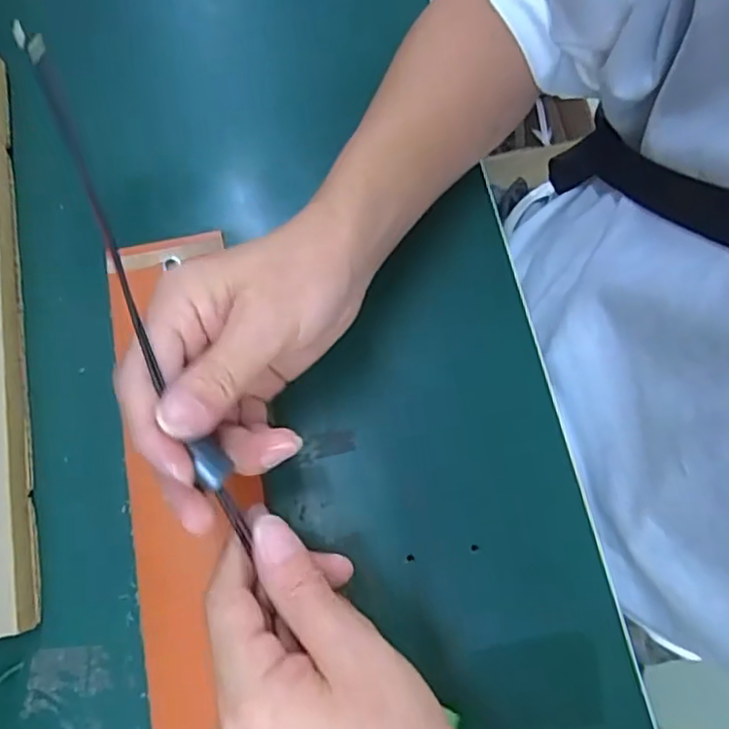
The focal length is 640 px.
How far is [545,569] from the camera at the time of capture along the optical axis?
0.358 meters

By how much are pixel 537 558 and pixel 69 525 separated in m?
0.257

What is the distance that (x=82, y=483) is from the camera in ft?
1.164

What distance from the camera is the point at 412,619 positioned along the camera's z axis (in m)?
0.342

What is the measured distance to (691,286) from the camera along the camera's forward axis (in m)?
0.290

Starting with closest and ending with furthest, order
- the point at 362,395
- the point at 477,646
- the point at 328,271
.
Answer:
the point at 328,271 → the point at 477,646 → the point at 362,395

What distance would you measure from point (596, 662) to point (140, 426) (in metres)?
0.261

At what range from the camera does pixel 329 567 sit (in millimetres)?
289

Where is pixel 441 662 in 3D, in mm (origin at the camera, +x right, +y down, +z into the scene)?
(36, 150, 336)

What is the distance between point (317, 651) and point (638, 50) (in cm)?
31.0

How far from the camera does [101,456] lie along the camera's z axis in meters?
0.359

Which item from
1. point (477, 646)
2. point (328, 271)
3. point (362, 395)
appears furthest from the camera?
point (362, 395)

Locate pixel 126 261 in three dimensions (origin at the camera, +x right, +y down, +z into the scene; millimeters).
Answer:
(-147, -63, 378)

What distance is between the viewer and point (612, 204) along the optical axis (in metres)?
0.382

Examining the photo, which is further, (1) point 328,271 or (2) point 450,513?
(2) point 450,513

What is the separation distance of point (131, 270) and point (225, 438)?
159mm

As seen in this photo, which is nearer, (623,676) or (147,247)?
(623,676)

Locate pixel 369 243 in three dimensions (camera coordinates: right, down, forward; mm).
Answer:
(0, -60, 313)

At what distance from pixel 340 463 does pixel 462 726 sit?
0.463 feet

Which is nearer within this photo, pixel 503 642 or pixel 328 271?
pixel 328 271

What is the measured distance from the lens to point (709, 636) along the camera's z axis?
0.326 m

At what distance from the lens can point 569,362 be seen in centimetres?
39.4

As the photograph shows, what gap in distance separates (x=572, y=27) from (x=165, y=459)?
0.287 m
